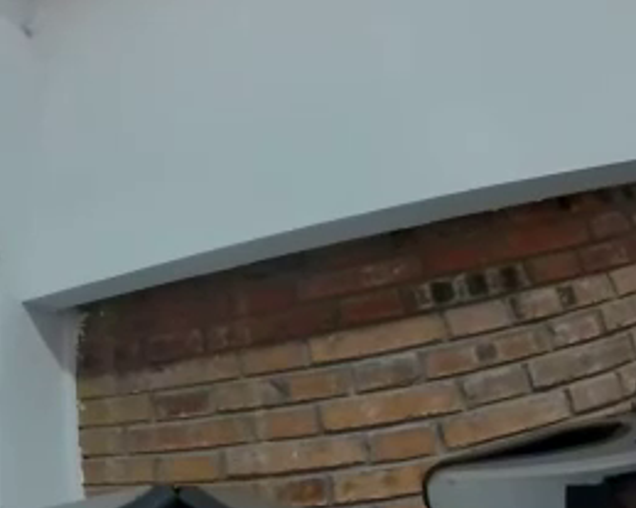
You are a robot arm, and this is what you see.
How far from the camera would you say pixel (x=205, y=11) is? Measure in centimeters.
Roughly 81.3 centimeters.
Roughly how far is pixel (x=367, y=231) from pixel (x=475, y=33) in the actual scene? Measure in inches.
Roughly 19.6 inches.
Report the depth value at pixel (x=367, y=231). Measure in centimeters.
Roughly 64.2 centimeters.
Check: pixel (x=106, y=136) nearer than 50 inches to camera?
Yes.
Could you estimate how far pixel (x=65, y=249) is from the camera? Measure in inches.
Roughly 22.5 inches.
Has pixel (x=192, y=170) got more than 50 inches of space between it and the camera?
No.
